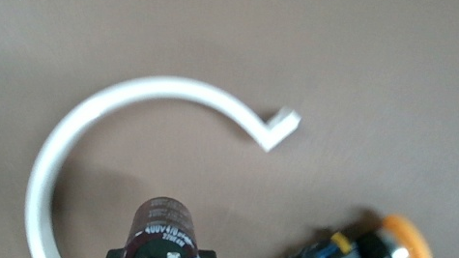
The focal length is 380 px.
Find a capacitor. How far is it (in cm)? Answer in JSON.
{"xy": [160, 247], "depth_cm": 14.4}
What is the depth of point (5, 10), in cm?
22.8
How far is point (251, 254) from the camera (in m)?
0.247
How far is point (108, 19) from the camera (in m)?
0.232
